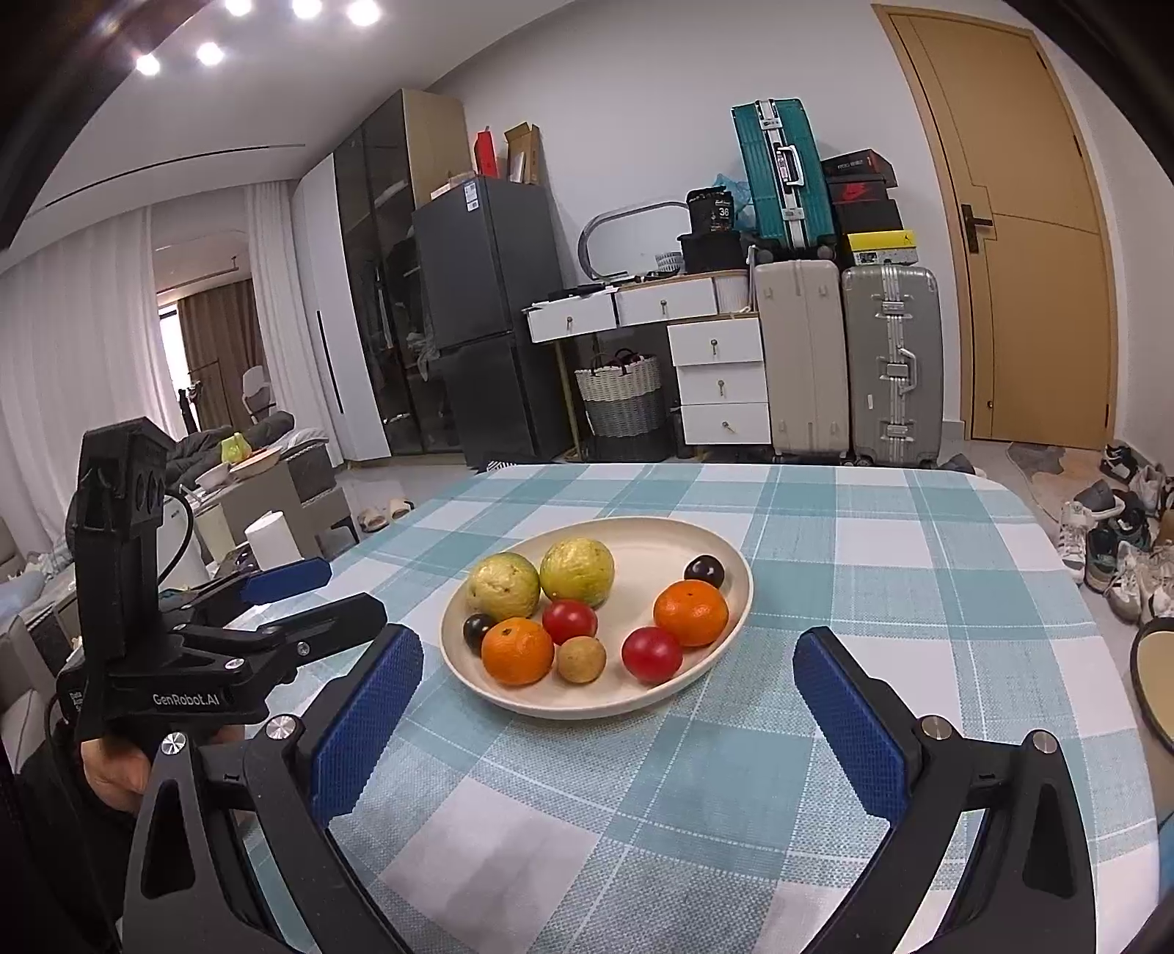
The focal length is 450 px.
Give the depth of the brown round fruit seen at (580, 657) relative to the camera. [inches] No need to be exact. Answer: 9 in
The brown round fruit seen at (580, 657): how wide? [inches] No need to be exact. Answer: 1 in
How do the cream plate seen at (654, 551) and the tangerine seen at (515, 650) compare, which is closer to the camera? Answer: the tangerine
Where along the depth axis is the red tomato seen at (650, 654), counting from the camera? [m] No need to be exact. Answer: 0.22 m
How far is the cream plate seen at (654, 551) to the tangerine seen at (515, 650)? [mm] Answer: 154 mm
